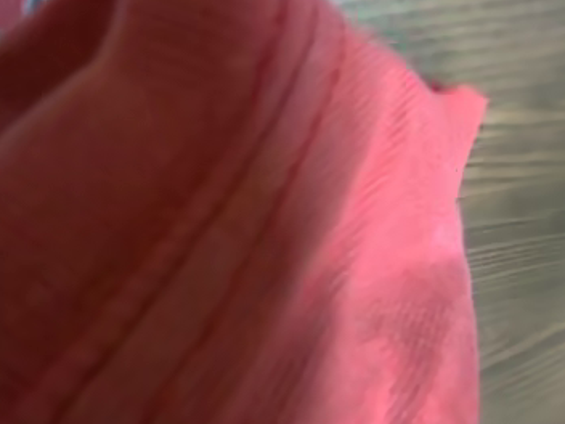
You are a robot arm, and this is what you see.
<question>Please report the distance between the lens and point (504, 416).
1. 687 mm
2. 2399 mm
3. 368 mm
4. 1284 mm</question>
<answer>3</answer>
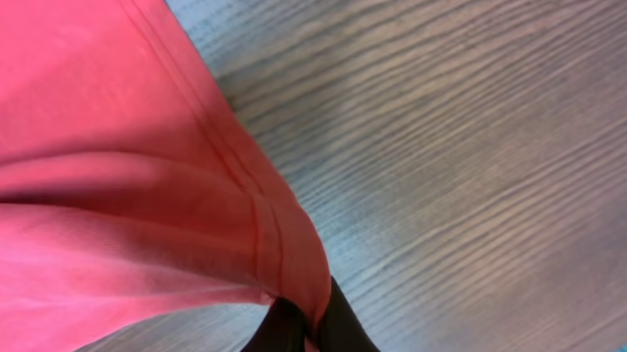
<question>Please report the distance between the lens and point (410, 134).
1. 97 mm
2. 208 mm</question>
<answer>2</answer>
